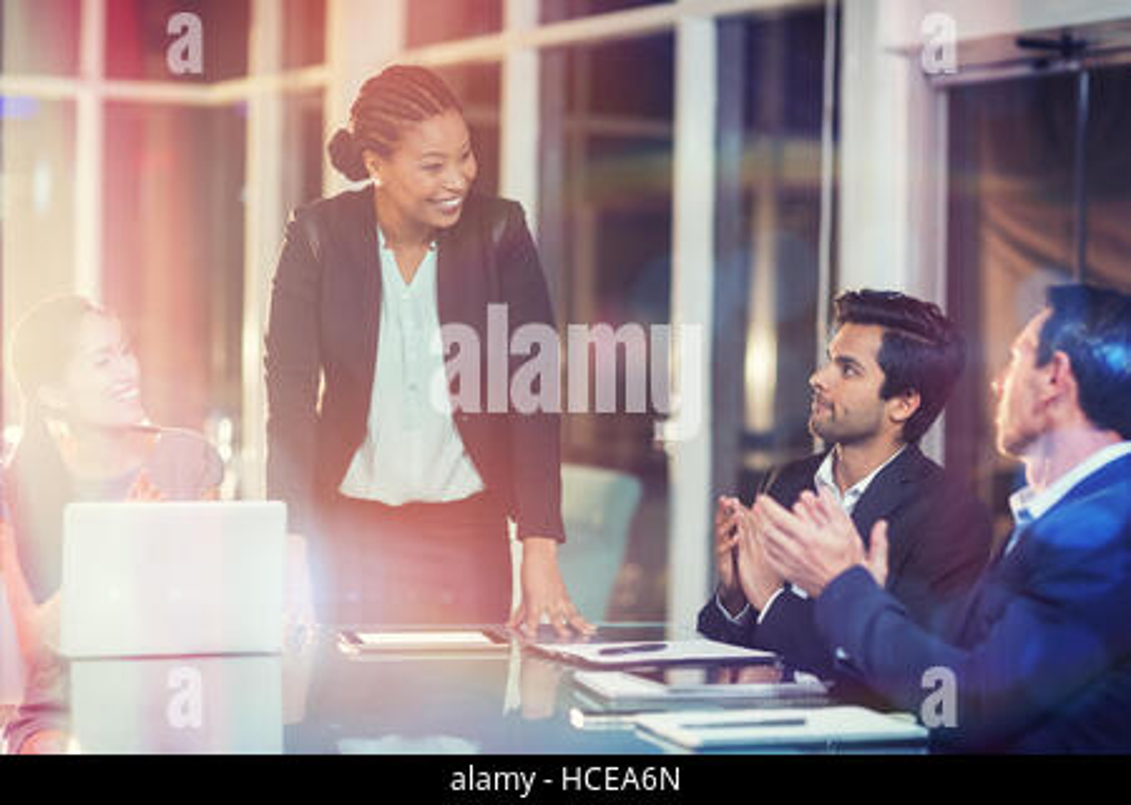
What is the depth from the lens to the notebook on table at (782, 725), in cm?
326.2
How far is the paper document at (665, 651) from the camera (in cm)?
424.0
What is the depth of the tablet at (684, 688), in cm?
370.6
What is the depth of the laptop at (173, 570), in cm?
392.8
